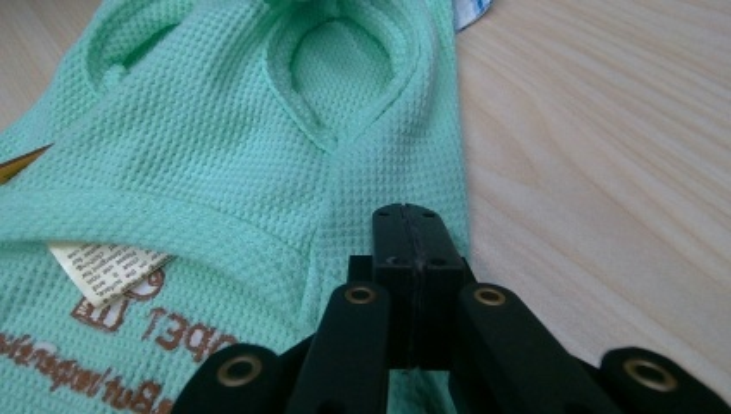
Give the depth of the spot at (x=478, y=204) relative to the camera.
Options: 3 inches | 5 inches
-> 5 inches
distance camera the spot at (x=250, y=97)
Options: 3 inches | 5 inches
-> 5 inches
What distance is the spot at (x=669, y=137) from the camera at?
Options: 9 inches | 28 inches | 16 inches | 5 inches
-> 5 inches
